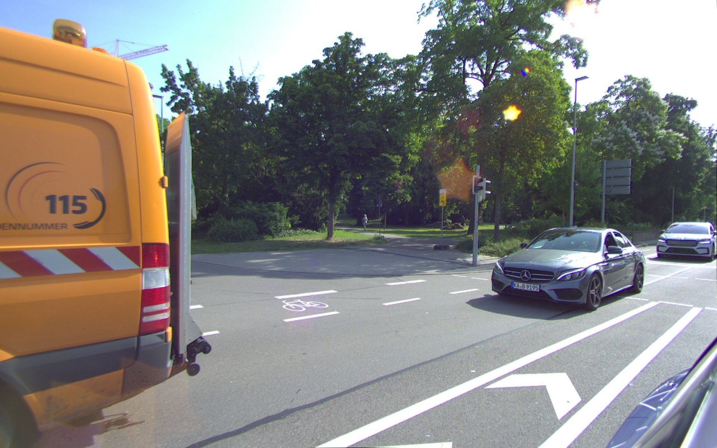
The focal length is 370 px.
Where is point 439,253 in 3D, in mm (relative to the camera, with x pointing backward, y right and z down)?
(-16179, 3749, 1431)

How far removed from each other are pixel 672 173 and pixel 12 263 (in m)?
44.5

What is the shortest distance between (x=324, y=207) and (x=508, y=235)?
13977 mm

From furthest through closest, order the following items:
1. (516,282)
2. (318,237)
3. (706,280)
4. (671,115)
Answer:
1. (671,115)
2. (318,237)
3. (706,280)
4. (516,282)

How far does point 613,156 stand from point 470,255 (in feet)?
54.8

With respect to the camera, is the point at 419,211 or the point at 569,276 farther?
the point at 419,211

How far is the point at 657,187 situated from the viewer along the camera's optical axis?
32.2m

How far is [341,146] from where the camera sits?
17.9m

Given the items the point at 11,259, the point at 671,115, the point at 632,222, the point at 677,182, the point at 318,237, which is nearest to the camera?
the point at 11,259

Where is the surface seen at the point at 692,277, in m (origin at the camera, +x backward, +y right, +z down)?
(-10.43, 9.53, 1.56)

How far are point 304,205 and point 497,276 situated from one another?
2220cm

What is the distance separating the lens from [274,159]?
23594 millimetres

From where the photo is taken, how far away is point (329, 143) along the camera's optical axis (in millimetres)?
18744

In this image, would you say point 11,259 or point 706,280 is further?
point 706,280

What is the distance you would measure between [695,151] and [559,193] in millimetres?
18226

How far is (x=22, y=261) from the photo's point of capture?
1.97 m

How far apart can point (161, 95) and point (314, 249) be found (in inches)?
583

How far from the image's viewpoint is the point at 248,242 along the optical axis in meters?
19.1

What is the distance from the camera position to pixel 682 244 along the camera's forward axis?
618 inches

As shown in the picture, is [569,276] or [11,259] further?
[569,276]

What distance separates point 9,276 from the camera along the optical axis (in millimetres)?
1998

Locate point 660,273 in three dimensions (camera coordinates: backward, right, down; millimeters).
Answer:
(-11058, 9162, 1553)

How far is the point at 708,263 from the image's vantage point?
13.9m
